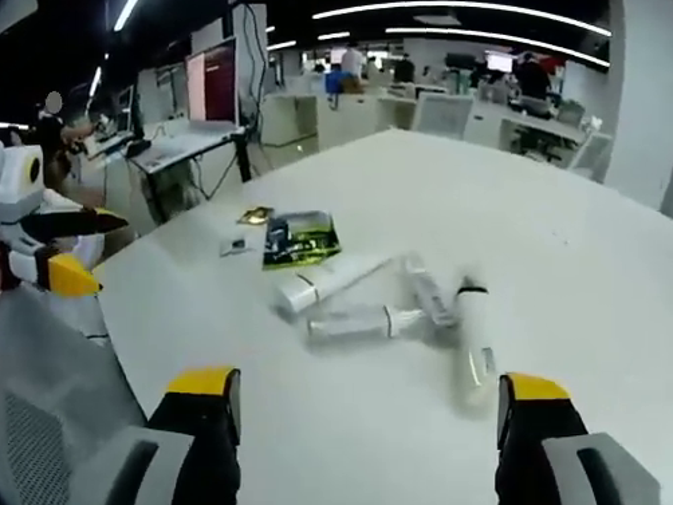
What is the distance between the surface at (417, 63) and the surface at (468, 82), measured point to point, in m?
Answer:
Approximately 1.239 meters.
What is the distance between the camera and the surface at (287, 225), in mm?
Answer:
Somewhere near 484 millimeters.
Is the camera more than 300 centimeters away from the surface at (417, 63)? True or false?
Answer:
True
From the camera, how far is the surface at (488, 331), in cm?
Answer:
It's about 23.6 centimeters away.
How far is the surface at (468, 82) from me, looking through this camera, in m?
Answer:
The camera is 4.583 meters from the surface at (468, 82).
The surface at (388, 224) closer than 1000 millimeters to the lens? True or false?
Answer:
True
